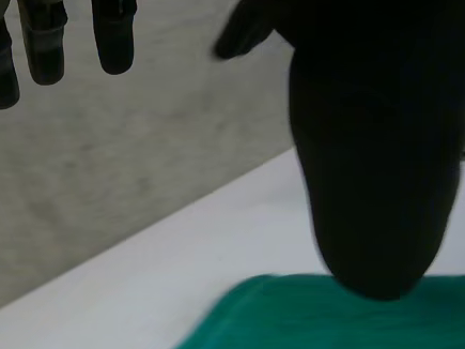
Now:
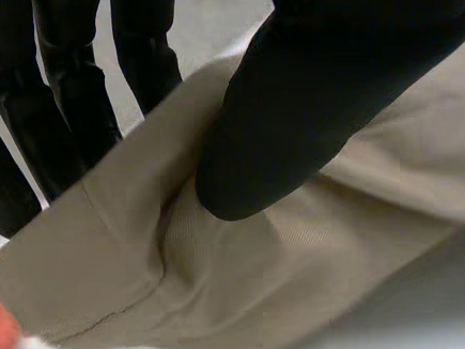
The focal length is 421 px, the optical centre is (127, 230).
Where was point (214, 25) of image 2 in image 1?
[230, 150]
